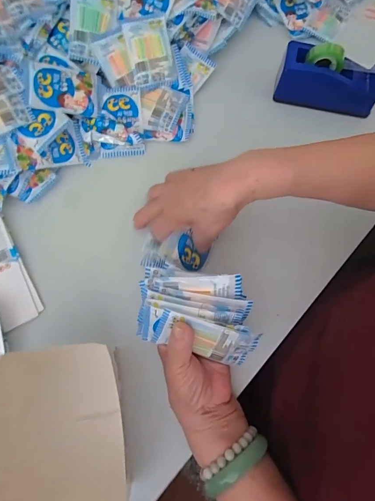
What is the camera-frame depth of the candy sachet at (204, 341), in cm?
32.9
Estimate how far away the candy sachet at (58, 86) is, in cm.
45.5
